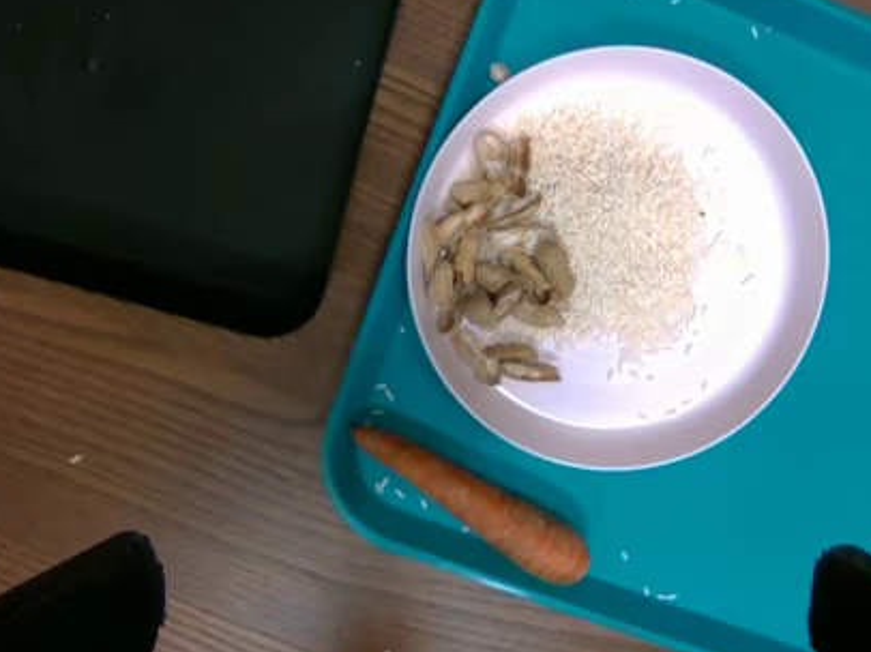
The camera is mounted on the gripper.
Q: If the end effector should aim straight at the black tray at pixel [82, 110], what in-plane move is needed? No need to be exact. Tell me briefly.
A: Just 18 cm left and 2 cm up.
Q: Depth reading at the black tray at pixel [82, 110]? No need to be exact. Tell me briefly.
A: Somewhere near 31 cm.
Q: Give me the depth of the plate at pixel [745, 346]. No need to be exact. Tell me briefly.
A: About 33 cm.
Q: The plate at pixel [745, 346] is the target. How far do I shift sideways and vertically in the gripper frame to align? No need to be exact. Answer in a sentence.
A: It's 12 cm right and 8 cm down in the gripper's frame.
